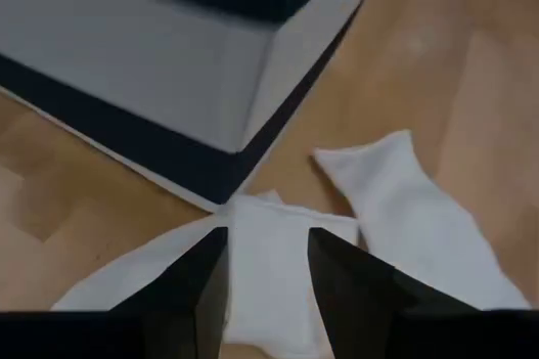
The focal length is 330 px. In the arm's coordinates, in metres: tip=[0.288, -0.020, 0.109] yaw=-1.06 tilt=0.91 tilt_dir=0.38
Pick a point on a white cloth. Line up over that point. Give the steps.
White cloth: pixel (419, 230)
Where the gripper would land: (231, 307)
Gap right in the picture ≈ 0.133 m
Gap up in the picture ≈ 0.055 m
Picture right, in the arm's axes = (cos(yaw), sin(yaw)) = (cos(-1.06), sin(-1.06)) = (0.489, -0.872)
Picture up, in the arm's axes = (-sin(yaw), cos(yaw)) = (0.872, 0.489)
Move = gap right × picture right + gap up × picture up = 0.133 × (0.489, -0.872) + 0.055 × (0.872, 0.489) = (0.113, -0.089) m
Target = tip + move = (0.288, -0.020) + (0.113, -0.089) = (0.401, -0.109) m
Distance to move = √(0.113² + (-0.089)²) = 0.144 m
Lined up before moving (within 0.02 m)? 0.144 ≥ 0.02, so no
